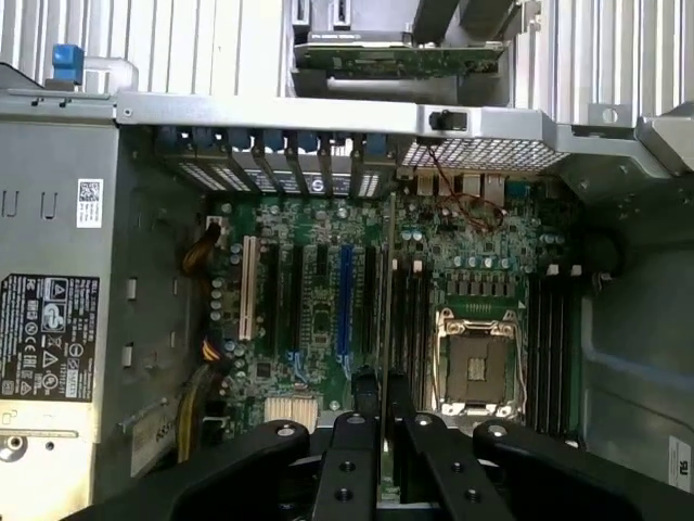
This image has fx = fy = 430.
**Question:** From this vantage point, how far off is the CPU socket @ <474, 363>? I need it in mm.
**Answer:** 366 millimeters

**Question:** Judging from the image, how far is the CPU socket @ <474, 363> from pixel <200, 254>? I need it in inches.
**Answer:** 9.5 inches

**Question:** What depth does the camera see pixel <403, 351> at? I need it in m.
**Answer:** 0.364 meters

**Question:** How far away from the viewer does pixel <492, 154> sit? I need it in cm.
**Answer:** 29.9 centimeters

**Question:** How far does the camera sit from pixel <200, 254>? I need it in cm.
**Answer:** 29.9 centimeters

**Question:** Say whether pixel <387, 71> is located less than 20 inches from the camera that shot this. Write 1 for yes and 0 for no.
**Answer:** 1

